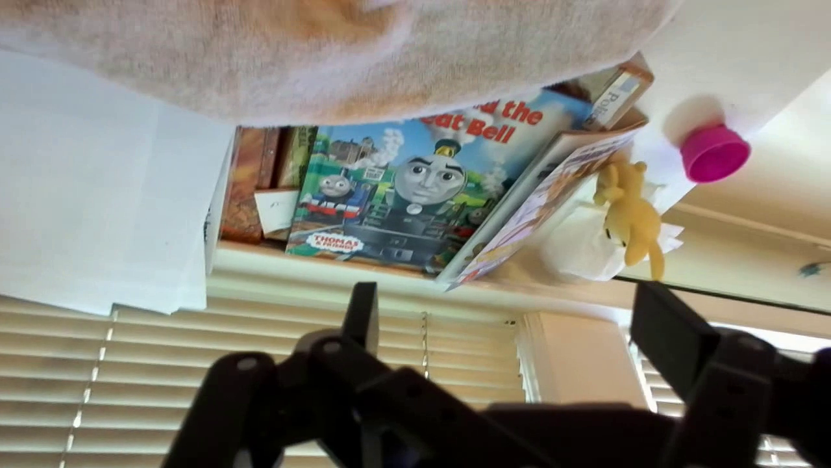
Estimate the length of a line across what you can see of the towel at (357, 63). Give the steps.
Physical size ≈ 33.3 cm
Edges: (65, 63), (618, 63)
Size in the image = 618 - 65 = 553 px
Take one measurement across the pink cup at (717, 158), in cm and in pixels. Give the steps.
Physical size ≈ 5.6 cm
Edges: (710, 127), (722, 179)
Size in the image = √((722 - 710)² + (179 - 127)²) = 53 px
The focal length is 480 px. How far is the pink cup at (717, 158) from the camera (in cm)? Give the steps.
Distance from the camera = focal length · physical size / size in the image = 480 · 5.6 / 53 = 50.7 cm
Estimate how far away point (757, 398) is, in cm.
8.9
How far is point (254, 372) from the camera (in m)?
0.10
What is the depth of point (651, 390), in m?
0.61
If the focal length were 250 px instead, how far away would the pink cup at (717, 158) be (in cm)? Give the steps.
Distance from the camera = focal length · physical size / size in the image = 250 · 5.6 / 53 = 26.4 cm
